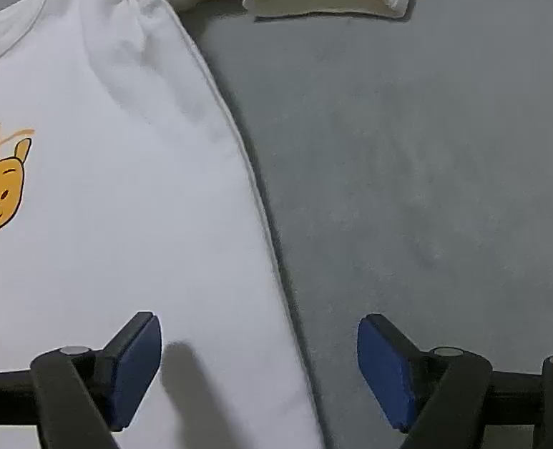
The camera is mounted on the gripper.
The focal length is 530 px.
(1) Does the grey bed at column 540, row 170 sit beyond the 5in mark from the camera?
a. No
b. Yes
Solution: b. Yes
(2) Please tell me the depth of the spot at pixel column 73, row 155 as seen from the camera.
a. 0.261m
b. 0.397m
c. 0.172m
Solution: a. 0.261m
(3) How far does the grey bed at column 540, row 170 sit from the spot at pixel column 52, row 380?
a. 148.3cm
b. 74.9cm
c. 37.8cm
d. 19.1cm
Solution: d. 19.1cm
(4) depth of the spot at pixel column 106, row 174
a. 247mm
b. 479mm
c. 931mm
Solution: a. 247mm
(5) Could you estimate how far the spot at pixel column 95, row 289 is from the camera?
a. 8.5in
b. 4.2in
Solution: a. 8.5in
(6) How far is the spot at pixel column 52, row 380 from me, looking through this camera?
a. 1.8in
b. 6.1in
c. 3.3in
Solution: c. 3.3in
